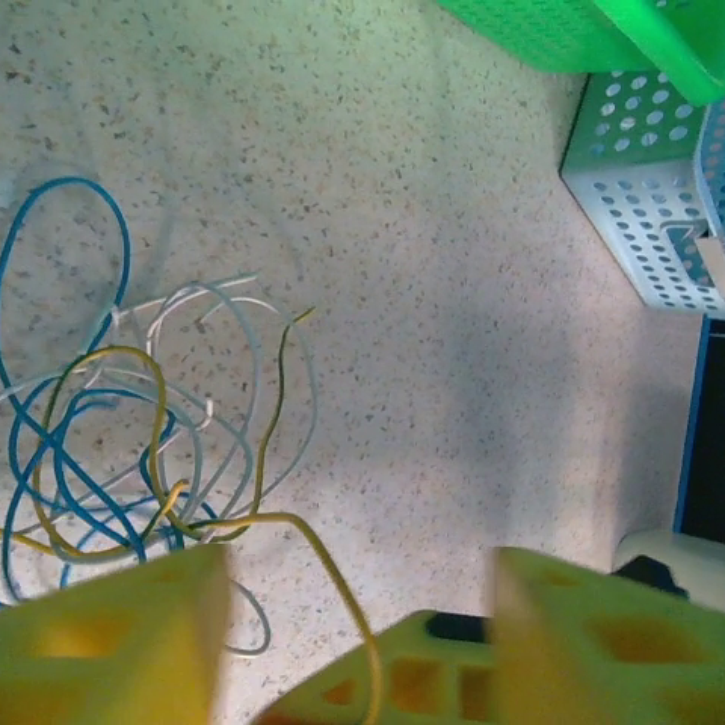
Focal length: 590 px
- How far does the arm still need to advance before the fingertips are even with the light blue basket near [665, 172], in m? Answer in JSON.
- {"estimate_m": 0.275}
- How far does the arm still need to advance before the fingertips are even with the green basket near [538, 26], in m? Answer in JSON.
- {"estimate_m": 0.232}
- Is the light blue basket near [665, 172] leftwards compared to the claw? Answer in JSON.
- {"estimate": false}
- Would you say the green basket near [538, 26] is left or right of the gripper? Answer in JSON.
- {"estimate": "right"}
